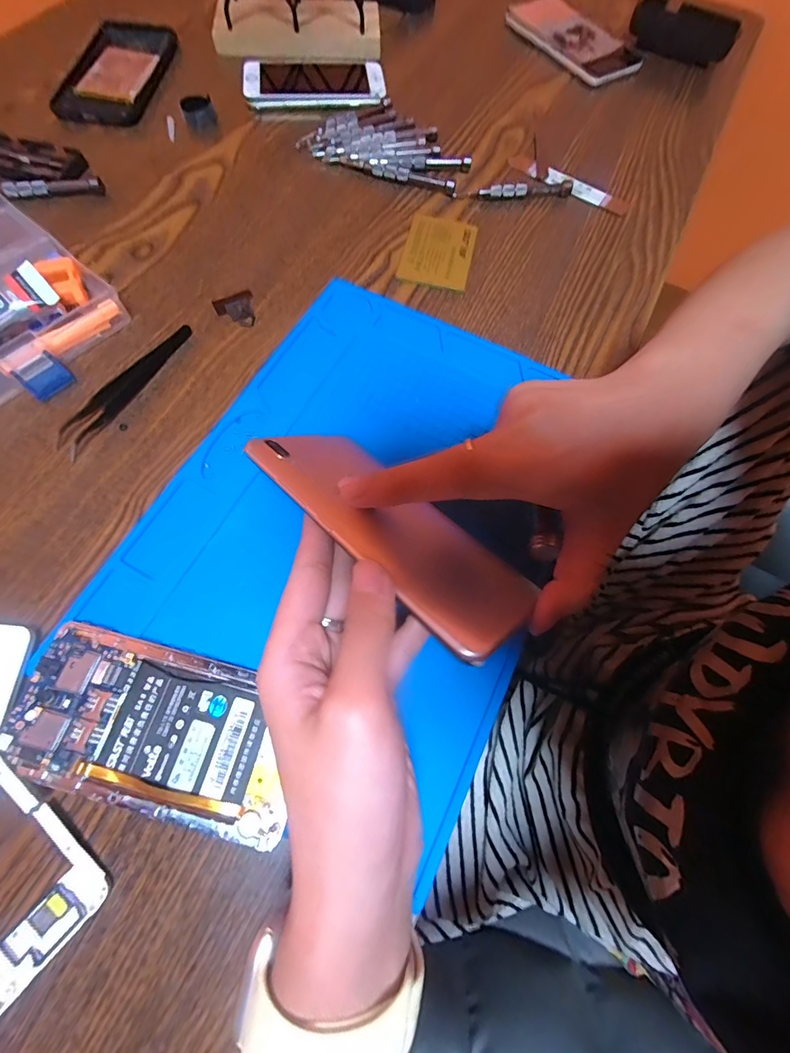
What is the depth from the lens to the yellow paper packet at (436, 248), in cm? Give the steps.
Edge pixels: (445, 217), (429, 286)
Actual span across the view: about 5.8 cm
Span in pixels = sqrt((445 - 429)^2 + (286 - 217)^2) = 71 px
Focal length: about 400 px
Depth = focal length * actual span / span in pixels = 400 * 5.8 / 71 = 32.7 cm
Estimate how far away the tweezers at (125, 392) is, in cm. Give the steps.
Edge pixels: (62, 445), (186, 324)
Actual span across the view: about 11.6 cm
Span in pixels = sqrt((186 - 62)^2 + (445 - 324)^2) = 173 px
Depth = focal length * actual span / span in pixels = 400 * 11.6 / 173 = 26.8 cm
